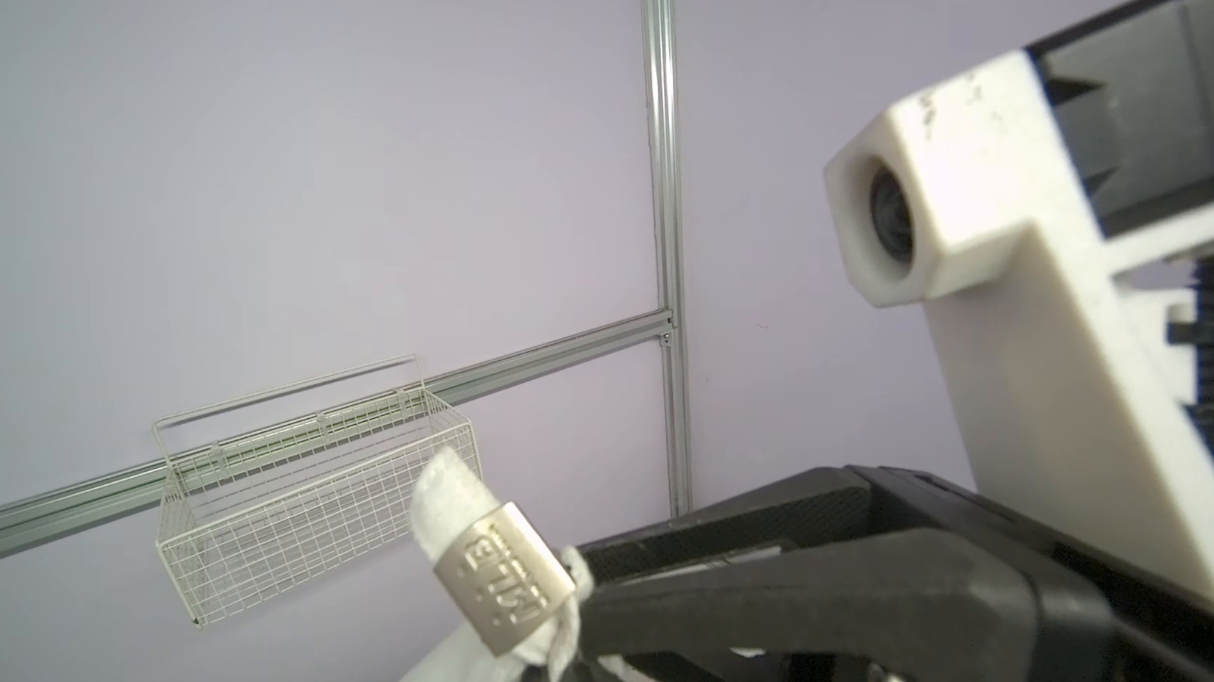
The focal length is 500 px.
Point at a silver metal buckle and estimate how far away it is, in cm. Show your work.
Pixel: (501, 573)
Opposite edges: (466, 530), (539, 625)
Size in the image = sqrt((539 - 466)^2 + (625 - 530)^2) = 120 px
True size ≈ 2.2 cm
Depth = focal length * true size / size in the image = 500 * 2.2 / 120 = 9.2 cm
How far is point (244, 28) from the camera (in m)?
0.454
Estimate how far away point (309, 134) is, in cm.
50.0
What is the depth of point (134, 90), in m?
0.422
